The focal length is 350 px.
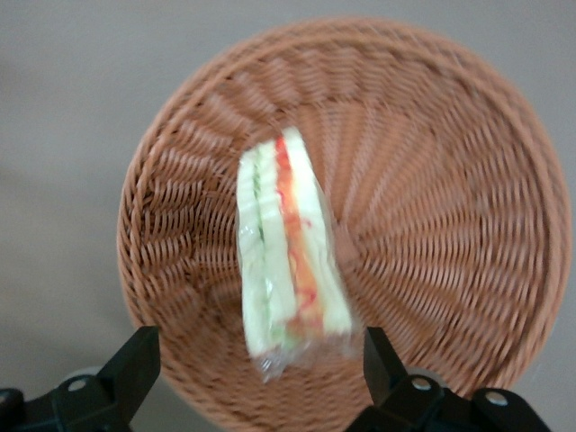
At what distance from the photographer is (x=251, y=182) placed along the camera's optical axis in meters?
0.223

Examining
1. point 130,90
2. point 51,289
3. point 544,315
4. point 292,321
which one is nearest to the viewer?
point 292,321

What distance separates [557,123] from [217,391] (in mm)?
321

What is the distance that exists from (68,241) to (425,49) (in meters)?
0.300

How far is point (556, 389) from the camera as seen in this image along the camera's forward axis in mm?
294

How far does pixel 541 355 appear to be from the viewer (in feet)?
0.952

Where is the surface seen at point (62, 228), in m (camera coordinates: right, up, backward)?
(-0.187, -0.006, -0.285)

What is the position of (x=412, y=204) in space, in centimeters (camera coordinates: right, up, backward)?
(9.1, 1.2, -26.1)

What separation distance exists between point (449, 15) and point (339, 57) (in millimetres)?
100

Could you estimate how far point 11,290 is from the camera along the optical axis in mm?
295

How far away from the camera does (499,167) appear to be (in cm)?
23.3

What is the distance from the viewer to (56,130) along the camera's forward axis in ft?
0.895

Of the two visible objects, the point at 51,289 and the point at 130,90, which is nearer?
the point at 130,90

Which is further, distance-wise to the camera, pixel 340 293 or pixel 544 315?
pixel 544 315

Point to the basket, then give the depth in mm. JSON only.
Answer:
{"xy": [441, 172], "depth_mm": 256}

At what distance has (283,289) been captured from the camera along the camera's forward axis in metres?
0.167

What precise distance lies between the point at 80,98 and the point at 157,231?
125 millimetres

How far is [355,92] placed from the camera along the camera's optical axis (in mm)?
244

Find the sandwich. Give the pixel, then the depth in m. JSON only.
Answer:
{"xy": [283, 261], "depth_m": 0.175}
